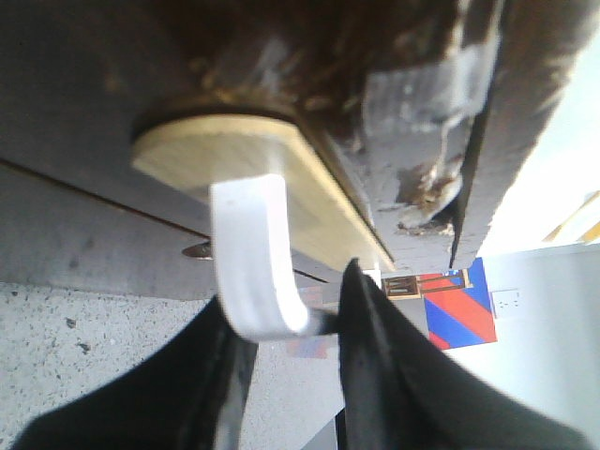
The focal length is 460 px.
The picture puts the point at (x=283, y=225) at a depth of 85mm.
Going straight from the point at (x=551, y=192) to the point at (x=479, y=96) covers 103mm.
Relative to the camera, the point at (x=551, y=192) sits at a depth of 156mm.
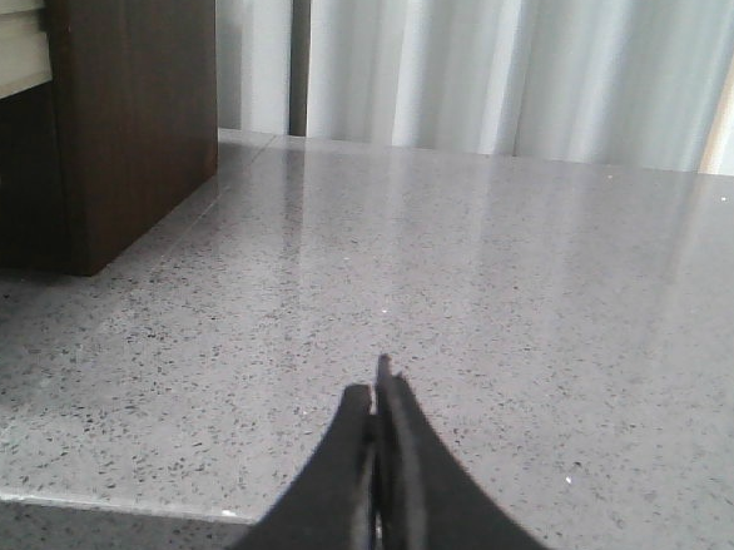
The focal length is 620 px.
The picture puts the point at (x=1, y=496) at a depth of 219mm.
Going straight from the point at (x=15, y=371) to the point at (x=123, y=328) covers 53mm.
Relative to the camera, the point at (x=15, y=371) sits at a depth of 282mm.
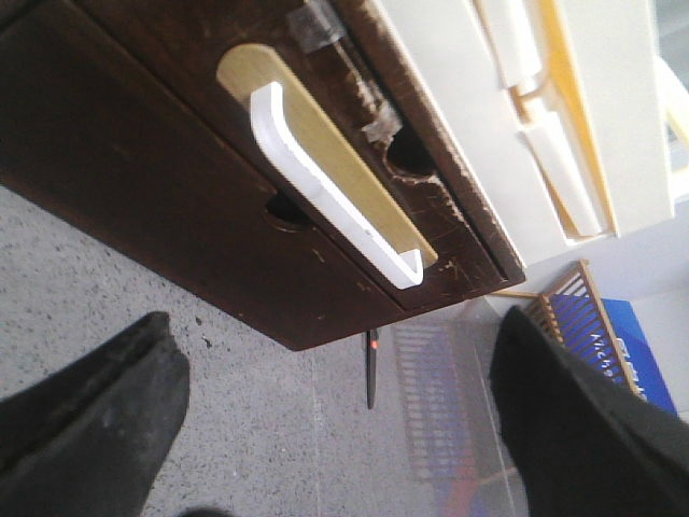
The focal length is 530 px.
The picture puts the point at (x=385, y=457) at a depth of 557mm.
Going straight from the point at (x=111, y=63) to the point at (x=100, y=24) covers 17mm.
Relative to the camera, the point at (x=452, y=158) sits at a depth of 283mm.
